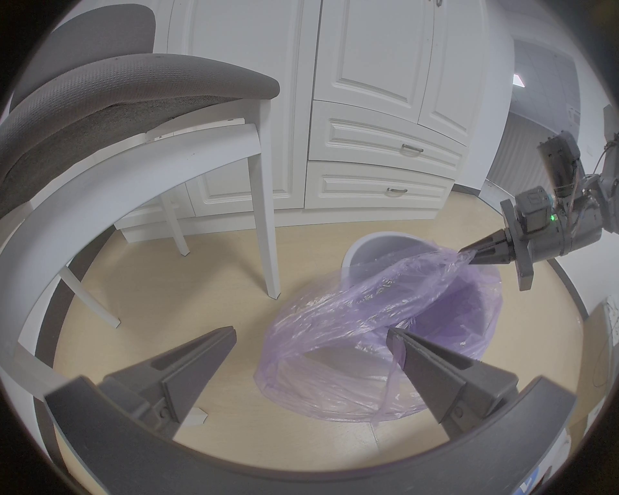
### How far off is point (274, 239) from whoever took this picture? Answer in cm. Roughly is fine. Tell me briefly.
Along the camera's viewing axis, point (274, 239) is 31 centimetres out.

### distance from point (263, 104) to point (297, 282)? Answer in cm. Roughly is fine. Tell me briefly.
Measured point to point, point (263, 104) and point (297, 282) are 42 centimetres apart.

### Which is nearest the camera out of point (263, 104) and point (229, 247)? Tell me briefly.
Between point (229, 247) and point (263, 104), the nearer to the camera turns out to be point (263, 104).

